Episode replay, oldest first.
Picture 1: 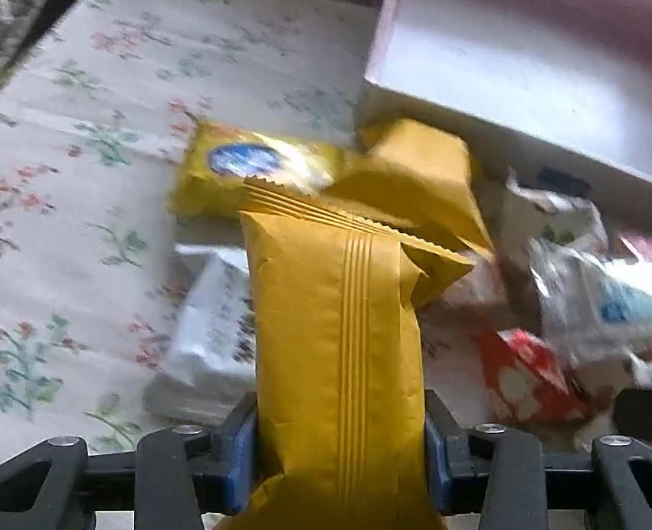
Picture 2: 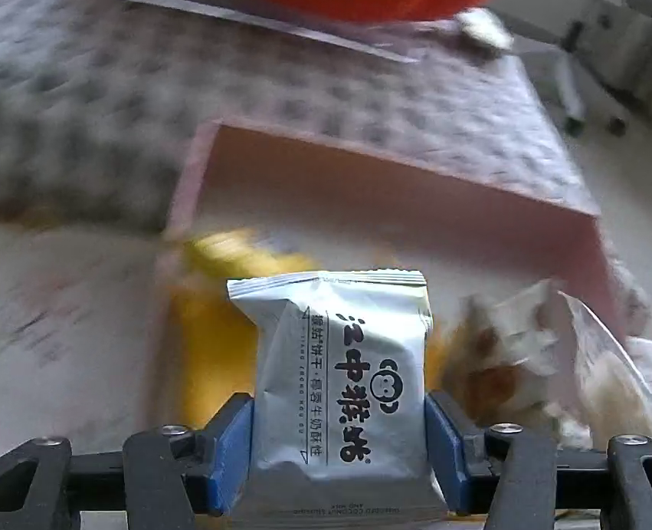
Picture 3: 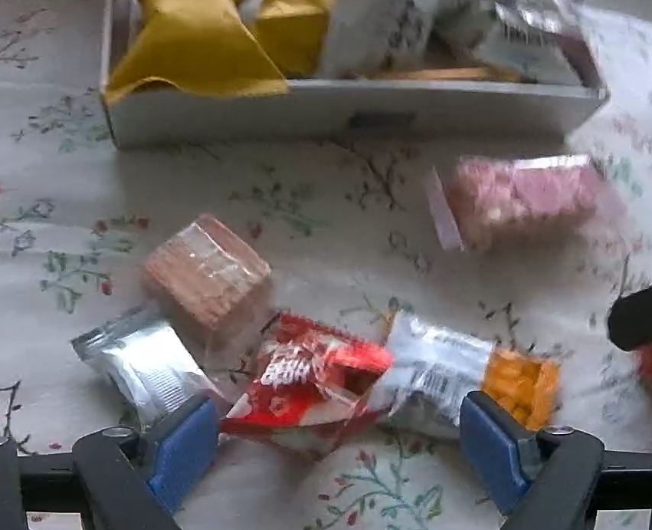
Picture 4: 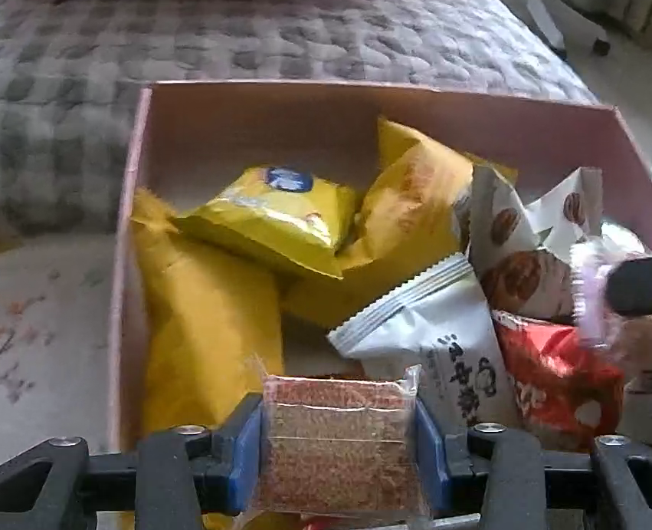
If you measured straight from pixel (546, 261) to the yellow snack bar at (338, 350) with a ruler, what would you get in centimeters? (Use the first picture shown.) 13.7 centimeters
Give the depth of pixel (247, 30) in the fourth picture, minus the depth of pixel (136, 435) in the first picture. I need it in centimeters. 12.1 centimeters
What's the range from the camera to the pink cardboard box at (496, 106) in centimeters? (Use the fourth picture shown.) 27.8 centimeters
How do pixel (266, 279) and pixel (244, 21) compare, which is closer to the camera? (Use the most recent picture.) Pixel (266, 279)
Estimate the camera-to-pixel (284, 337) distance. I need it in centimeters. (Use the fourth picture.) 20.4 centimeters
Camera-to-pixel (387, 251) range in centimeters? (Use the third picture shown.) 24.9 centimeters
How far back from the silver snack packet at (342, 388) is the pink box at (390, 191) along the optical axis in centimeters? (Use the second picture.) 18.6 centimeters
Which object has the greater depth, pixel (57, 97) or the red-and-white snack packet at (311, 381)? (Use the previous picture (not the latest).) Pixel (57, 97)
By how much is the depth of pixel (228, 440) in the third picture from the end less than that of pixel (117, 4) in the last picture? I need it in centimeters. 22.8 centimeters
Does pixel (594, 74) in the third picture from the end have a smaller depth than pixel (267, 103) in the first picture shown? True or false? False
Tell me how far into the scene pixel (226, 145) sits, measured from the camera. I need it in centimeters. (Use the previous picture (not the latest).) 26.4 centimeters
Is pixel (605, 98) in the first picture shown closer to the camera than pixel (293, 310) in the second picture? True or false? False
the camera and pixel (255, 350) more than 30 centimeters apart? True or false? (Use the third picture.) False
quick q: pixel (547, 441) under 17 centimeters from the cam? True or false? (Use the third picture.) True
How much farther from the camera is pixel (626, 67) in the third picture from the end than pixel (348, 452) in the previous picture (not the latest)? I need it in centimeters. 175.9 centimeters
